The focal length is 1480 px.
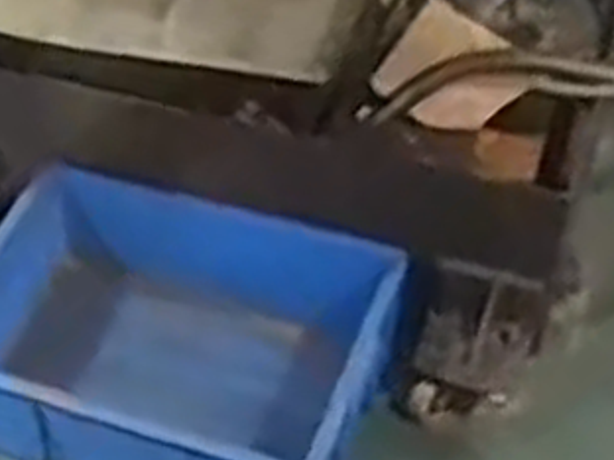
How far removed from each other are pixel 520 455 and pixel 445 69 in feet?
1.470

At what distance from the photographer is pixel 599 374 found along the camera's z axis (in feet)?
5.676

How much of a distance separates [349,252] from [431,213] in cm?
12.5

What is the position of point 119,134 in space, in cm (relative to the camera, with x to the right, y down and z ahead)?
(-22.8, -11.6, 178.6)

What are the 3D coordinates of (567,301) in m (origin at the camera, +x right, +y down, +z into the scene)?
(0.305, 0.084, 1.786)

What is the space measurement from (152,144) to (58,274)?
7.82 inches

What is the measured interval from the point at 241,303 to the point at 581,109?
1.540 ft

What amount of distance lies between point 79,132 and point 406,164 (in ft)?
1.331

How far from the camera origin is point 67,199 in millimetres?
1816

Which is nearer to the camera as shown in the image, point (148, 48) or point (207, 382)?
point (148, 48)

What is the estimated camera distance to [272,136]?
1.749 m

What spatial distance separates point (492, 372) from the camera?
5.741 ft

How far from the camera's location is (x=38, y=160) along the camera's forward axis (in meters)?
1.821

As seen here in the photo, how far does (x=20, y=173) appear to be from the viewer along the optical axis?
183.1cm

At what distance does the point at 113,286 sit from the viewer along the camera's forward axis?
1.846m

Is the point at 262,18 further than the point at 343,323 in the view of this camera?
No

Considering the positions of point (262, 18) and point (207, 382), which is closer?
point (262, 18)

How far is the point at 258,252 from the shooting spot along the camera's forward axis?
1811 mm

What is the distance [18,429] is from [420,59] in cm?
62.6

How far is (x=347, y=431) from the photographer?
164.8 cm

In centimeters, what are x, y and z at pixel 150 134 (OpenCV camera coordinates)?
(-18.9, -11.6, 178.3)
